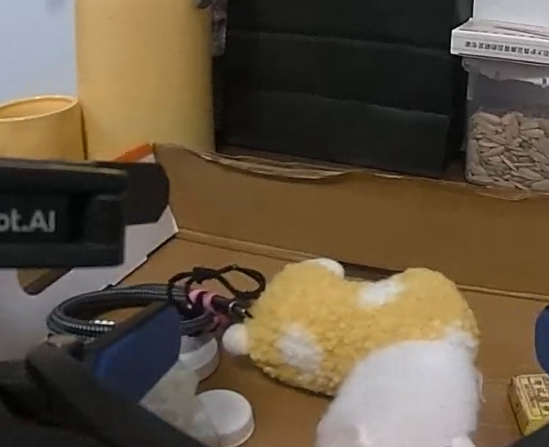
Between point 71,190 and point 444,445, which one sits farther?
point 444,445

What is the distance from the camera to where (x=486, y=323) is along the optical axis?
294 millimetres

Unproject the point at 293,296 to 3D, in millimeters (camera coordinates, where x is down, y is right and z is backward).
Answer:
(32, 8, -239)

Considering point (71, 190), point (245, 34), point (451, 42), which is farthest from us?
point (245, 34)

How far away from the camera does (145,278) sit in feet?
1.138

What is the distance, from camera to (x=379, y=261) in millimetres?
342

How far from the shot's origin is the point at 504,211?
29.6cm

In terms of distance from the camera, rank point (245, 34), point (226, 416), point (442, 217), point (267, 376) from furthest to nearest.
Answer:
point (245, 34) > point (442, 217) > point (267, 376) > point (226, 416)

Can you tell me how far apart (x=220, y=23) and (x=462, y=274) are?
406mm

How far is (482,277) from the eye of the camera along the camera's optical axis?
0.318 meters

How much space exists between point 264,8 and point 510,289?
389 mm

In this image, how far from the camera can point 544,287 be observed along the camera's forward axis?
0.304 m

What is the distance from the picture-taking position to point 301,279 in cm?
24.6

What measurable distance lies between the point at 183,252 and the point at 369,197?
13.6 cm

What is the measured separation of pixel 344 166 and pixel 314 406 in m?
0.352

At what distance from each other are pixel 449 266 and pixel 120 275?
20.7 cm

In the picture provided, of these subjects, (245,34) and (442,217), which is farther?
(245,34)

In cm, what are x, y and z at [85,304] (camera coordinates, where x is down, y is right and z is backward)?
(4.6, -10.7, -29.2)

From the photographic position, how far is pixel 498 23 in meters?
0.481

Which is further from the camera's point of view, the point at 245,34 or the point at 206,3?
the point at 245,34

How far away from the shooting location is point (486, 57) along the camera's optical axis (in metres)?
0.413

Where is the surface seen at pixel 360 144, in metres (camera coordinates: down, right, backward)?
(-0.078, 0.085, -0.538)

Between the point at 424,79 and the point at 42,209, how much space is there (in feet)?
1.418
